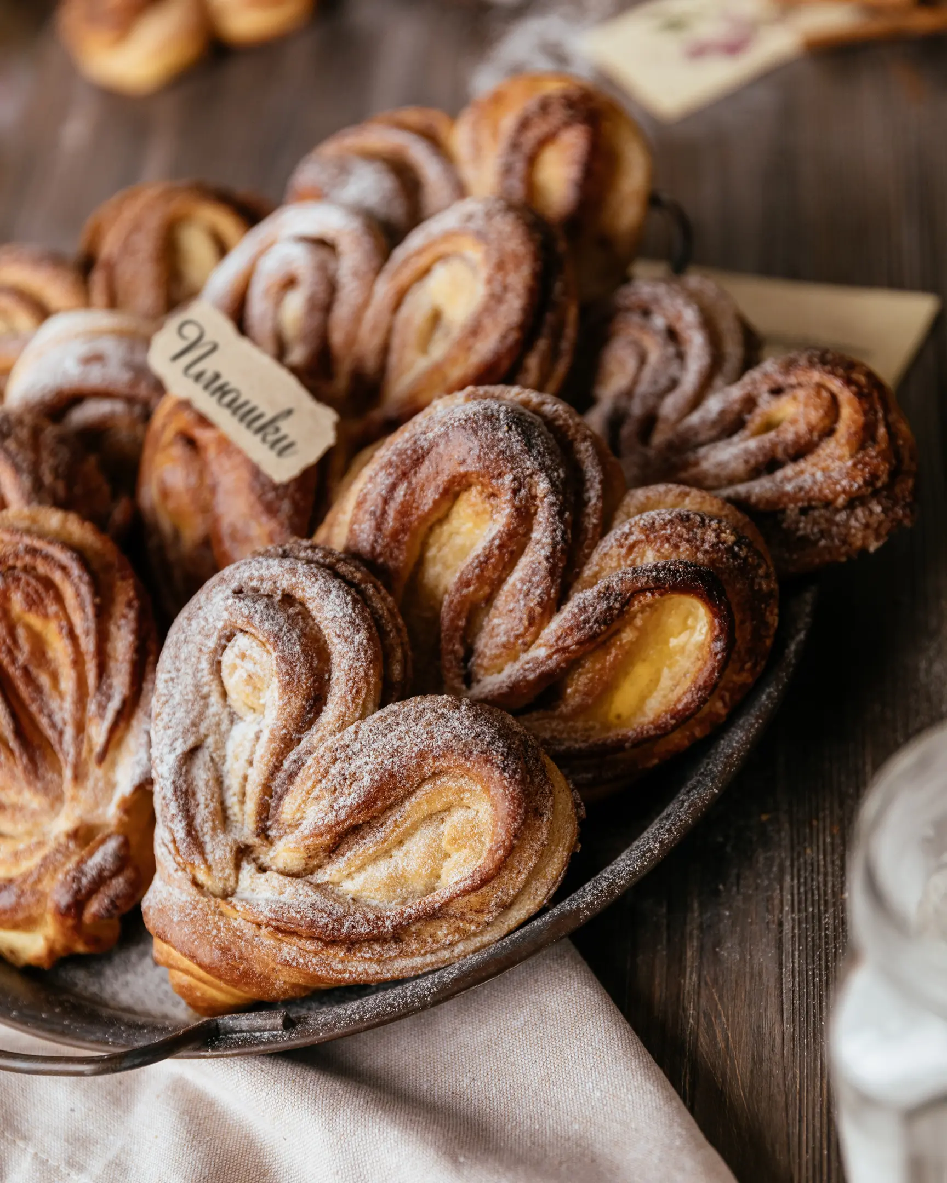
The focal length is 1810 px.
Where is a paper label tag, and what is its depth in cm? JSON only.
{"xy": [243, 392], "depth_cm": 48.9}
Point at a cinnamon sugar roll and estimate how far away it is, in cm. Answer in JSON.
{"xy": [331, 795], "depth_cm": 41.9}
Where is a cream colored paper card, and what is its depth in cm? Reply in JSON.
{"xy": [829, 316], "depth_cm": 59.3}
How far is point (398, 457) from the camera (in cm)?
45.3
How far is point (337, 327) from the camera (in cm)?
51.4
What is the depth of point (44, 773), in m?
0.46
